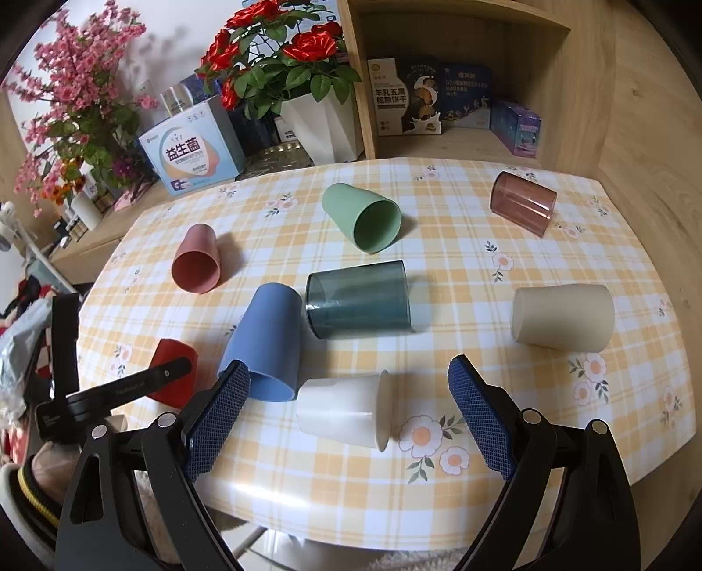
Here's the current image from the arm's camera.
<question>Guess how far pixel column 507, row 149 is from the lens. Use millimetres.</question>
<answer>Approximately 530 mm.</answer>
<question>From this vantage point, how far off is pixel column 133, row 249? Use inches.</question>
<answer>Approximately 19.6 in.</answer>
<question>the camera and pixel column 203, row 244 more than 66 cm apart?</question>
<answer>No.</answer>
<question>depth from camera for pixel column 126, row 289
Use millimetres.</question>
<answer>Approximately 411 mm.</answer>
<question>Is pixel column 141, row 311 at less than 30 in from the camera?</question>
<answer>Yes.</answer>
